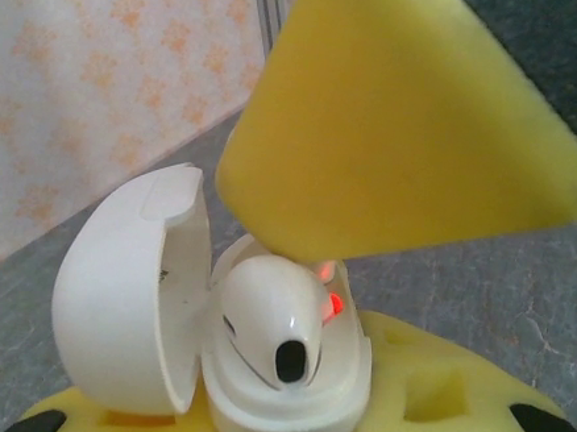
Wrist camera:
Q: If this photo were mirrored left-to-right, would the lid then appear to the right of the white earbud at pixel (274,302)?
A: Yes
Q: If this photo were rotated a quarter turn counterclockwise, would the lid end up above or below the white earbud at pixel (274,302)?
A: Below
